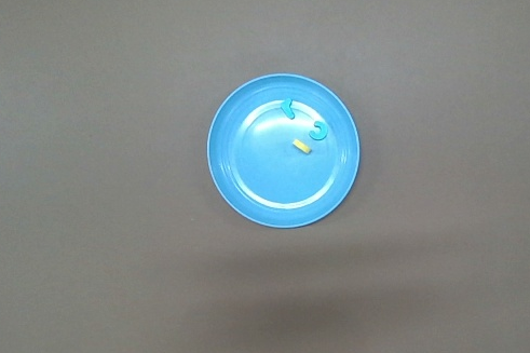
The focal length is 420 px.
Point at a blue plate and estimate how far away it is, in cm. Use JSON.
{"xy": [284, 141], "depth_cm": 55.7}
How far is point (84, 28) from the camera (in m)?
0.54
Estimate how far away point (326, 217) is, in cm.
58.0
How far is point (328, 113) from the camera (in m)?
0.55
